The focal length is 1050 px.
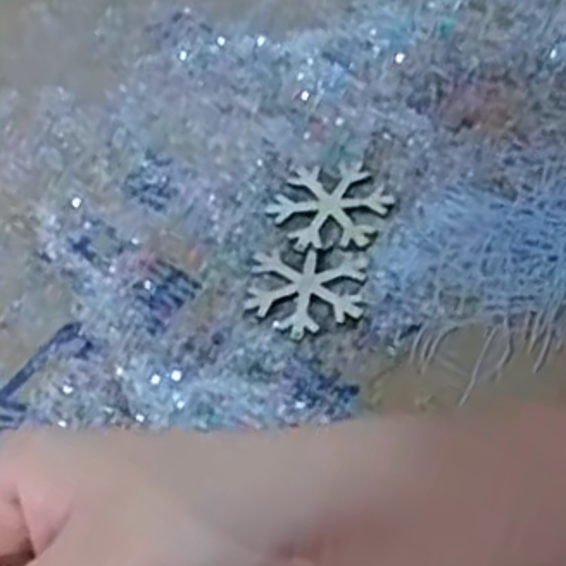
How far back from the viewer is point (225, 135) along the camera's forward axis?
52.6cm

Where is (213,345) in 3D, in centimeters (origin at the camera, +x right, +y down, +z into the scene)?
(-3.0, 2.8, 45.6)

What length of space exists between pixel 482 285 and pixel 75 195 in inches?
7.81

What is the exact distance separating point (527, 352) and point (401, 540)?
151 millimetres

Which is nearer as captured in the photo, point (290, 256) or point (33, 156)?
point (290, 256)

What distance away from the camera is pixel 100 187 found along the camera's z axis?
1.688 feet

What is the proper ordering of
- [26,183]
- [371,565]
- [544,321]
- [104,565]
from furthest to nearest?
[26,183]
[544,321]
[371,565]
[104,565]

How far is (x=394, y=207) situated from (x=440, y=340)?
7.0cm

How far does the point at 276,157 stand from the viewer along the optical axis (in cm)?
51.3

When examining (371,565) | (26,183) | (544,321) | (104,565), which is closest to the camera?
(104,565)

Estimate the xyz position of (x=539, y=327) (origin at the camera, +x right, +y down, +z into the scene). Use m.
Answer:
(0.109, 0.019, 0.446)

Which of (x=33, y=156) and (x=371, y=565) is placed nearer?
(x=371, y=565)

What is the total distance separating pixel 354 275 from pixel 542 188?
0.320 feet

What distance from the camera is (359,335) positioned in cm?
45.1

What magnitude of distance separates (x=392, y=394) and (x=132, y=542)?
0.600 ft

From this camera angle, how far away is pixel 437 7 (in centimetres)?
56.1

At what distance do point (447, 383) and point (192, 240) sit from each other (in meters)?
0.137

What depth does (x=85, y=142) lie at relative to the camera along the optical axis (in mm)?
530

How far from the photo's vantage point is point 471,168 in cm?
50.0

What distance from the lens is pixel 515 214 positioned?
1.560ft

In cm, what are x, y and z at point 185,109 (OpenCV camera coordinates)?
(-4.9, -8.7, 53.6)

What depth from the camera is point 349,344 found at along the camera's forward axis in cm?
45.0

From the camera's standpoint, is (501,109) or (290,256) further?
(501,109)
